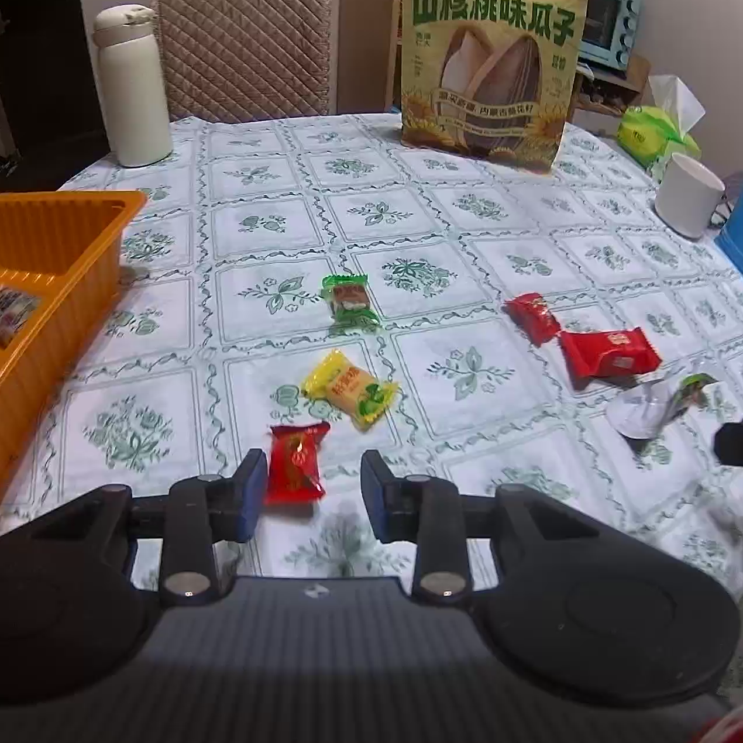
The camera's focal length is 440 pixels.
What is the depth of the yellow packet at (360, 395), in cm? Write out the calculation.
True span ≈ 4.6 cm
Endpoints: (314, 368), (386, 411)
Apparent span = √((386 − 314)² + (411 − 368)²) = 84 px
Depth = focal length × true span ÷ apparent span = 440 × 4.6 ÷ 84 = 24.1 cm
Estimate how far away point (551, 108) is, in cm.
36.9
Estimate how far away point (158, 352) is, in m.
0.256
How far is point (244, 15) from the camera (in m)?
0.796
